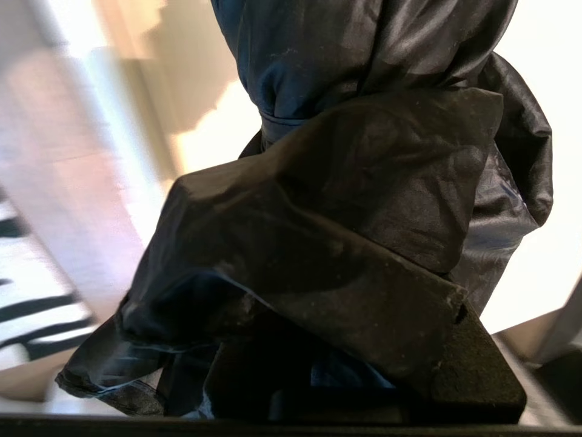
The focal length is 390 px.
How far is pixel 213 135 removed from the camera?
0.69 meters

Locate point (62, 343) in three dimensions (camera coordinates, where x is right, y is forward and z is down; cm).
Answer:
(-48.6, 84.6, 26.7)

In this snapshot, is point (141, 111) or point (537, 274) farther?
point (141, 111)

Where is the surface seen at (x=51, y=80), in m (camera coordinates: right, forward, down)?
(-0.338, 0.564, -0.195)

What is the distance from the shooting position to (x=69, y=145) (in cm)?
62.3

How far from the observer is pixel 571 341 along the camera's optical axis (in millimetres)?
704

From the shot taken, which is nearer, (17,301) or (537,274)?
(537,274)

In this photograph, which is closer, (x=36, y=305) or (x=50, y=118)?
(x=50, y=118)

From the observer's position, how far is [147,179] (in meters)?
0.70

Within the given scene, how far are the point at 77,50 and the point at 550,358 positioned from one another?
0.94 meters

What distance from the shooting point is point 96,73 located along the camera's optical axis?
1.887 feet

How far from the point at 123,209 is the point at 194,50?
30.8 centimetres

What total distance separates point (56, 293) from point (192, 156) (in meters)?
0.39

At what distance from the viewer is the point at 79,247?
73.4 cm

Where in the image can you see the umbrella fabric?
[353, 181]

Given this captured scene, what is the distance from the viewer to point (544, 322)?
658mm

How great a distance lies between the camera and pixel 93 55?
0.56 metres

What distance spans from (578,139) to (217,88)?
0.50m
